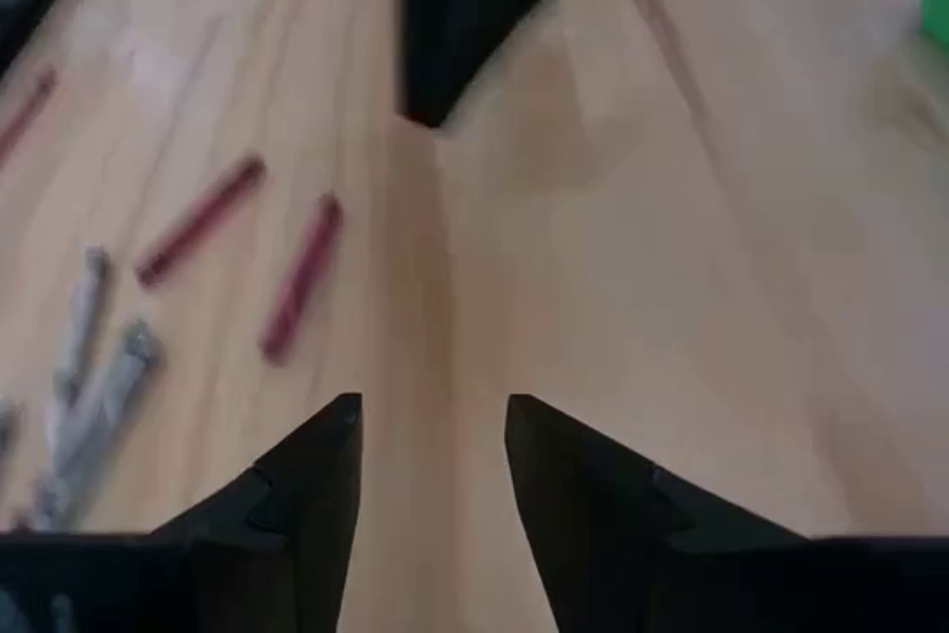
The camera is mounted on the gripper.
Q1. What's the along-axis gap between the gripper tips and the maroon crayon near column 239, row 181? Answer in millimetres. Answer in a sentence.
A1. For the fingertips to be even with the maroon crayon near column 239, row 181, the arm must advance 174 millimetres.

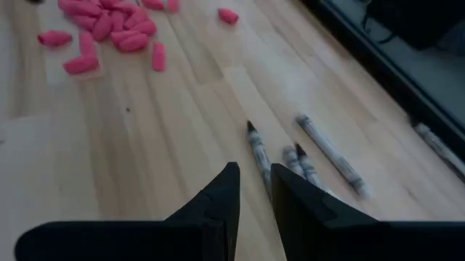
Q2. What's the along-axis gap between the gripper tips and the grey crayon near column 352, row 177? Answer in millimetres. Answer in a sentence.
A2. For the fingertips to be even with the grey crayon near column 352, row 177, the arm must advance 55 millimetres.

